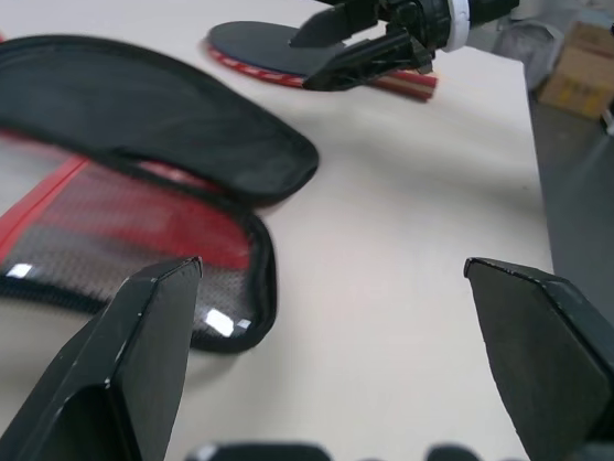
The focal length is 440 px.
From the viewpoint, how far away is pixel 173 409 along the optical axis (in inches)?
3.15

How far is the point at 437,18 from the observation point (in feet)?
0.989

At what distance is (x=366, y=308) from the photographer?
0.774 feet

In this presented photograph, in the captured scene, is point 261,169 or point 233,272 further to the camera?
point 261,169

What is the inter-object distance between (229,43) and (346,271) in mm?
331

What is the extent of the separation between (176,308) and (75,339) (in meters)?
0.022

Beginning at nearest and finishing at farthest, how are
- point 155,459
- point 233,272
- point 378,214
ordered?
point 155,459, point 233,272, point 378,214

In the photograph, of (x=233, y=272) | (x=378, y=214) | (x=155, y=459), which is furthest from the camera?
(x=378, y=214)

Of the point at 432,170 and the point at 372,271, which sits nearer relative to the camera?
the point at 372,271

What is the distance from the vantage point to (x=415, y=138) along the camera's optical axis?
40.6 centimetres

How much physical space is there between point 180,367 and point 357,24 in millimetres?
328

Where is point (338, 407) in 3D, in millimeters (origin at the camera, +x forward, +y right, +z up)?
(191, 14, -78)

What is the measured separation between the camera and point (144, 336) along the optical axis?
0.066 metres

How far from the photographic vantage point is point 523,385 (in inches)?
3.15

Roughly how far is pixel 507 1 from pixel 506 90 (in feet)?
0.936

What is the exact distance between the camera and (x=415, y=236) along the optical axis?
0.294 meters

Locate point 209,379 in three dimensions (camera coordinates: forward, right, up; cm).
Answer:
(18.7, -4.2, -6.5)

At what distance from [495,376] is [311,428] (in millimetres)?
109

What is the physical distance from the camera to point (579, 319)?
0.068m

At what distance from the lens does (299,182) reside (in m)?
0.307

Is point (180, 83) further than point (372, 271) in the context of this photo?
Yes

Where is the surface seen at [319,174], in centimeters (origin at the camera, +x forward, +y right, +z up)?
(32.7, 0.9, 4.1)
